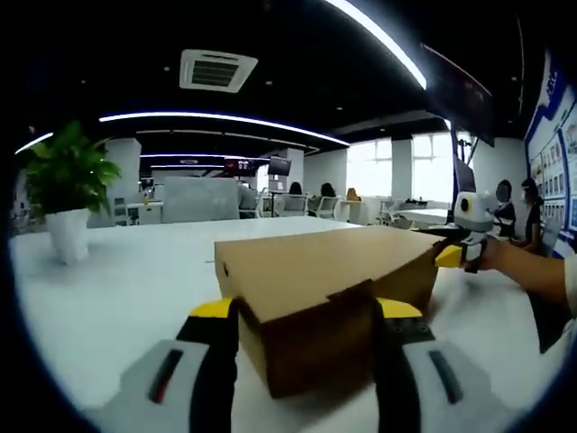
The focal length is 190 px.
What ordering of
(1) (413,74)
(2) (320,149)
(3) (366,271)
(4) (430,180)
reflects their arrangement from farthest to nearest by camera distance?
1. (2) (320,149)
2. (4) (430,180)
3. (1) (413,74)
4. (3) (366,271)

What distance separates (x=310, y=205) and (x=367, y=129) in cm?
295.2

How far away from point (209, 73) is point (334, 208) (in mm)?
3379

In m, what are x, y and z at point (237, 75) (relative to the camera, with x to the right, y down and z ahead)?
(-0.863, -1.917, 1.887)

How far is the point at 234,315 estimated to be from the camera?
0.319ft

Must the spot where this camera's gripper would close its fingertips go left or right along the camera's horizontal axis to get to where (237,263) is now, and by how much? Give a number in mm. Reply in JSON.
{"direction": "left", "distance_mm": 49}

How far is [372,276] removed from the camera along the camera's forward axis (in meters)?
0.12

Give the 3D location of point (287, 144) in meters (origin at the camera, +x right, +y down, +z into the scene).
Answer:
(-0.509, -2.513, 6.084)

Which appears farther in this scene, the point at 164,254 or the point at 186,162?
the point at 186,162

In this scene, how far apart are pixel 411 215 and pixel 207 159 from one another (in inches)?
228.37

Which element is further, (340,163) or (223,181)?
(340,163)

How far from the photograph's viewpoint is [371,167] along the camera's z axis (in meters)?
5.34

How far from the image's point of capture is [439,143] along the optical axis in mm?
3665

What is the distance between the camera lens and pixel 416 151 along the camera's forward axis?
166.64 inches

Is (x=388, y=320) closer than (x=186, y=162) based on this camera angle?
Yes

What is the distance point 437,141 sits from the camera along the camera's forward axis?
3693 mm

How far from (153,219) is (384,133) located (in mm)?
5855

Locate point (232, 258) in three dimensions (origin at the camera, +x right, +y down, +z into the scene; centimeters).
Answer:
(-6.0, 3.4, 15.3)

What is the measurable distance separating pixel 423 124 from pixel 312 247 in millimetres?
5328

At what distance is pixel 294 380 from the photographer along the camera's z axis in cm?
9.5

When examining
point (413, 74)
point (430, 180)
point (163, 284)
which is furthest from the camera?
point (430, 180)

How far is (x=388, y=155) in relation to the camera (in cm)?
490.1

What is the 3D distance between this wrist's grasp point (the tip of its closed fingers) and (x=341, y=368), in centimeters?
8.8

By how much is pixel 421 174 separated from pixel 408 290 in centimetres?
518.0

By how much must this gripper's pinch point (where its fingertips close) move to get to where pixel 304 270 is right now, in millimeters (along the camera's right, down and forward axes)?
(4, -13, 13)

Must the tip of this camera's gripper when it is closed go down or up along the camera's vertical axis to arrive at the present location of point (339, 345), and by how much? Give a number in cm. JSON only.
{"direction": "down", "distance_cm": 4.0}

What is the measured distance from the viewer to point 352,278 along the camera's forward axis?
0.403ft
